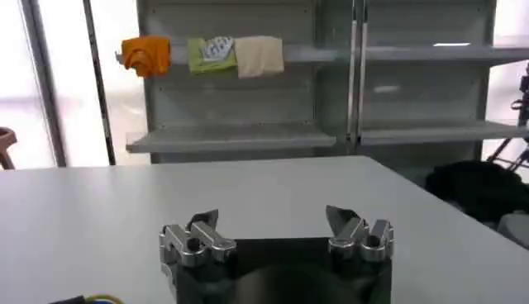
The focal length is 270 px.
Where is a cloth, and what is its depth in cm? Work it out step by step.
Pixel: (145, 50)
Opposite edges: (123, 56), (169, 56)
Apparent size = 169 - 123 = 46 px
Physical size ≈ 18.2 cm
Distance = focal length · physical size / apparent size = 270 · 18.2 / 46 = 106.8 cm
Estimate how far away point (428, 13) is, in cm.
146.9
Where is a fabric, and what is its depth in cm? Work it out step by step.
Pixel: (210, 53)
Opposite edges: (188, 57), (233, 51)
Apparent size = √((233 - 188)² + (57 - 51)²) = 45 px
Physical size ≈ 18.0 cm
Distance = focal length · physical size / apparent size = 270 · 18.0 / 45 = 108.0 cm
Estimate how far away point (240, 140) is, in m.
1.18
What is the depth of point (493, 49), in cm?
118.0
